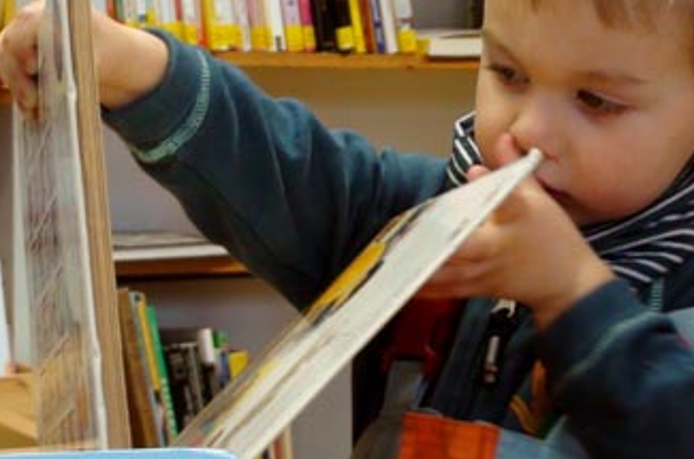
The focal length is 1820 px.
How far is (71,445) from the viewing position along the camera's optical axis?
943mm

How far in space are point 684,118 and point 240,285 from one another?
2434mm

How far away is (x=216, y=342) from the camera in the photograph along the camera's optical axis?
3.22m

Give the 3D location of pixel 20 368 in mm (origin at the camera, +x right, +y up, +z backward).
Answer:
(-449, -191, -2516)

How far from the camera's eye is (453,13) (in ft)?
12.1

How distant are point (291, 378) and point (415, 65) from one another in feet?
8.61

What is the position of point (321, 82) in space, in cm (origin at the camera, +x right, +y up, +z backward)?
(-5, 29, -358)

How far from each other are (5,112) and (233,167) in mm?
1762

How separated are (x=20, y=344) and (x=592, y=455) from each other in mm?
1712

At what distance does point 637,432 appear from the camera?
1.04 m

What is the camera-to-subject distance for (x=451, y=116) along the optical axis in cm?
373

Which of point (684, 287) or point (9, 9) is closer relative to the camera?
point (684, 287)

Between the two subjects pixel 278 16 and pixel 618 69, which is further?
pixel 278 16

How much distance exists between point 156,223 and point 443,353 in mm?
2215

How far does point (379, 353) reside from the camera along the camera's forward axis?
1294 mm

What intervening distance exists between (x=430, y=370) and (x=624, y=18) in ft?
0.90

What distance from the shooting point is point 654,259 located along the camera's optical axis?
3.82ft

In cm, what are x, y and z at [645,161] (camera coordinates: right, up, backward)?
(19, 4, -114)

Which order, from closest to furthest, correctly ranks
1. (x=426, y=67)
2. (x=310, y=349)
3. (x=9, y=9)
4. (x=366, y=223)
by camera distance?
(x=310, y=349) < (x=366, y=223) < (x=9, y=9) < (x=426, y=67)

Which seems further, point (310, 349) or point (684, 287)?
point (684, 287)

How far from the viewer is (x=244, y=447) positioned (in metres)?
0.71

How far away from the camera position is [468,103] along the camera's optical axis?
371 centimetres

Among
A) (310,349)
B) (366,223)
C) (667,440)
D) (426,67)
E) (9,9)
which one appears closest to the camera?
(310,349)
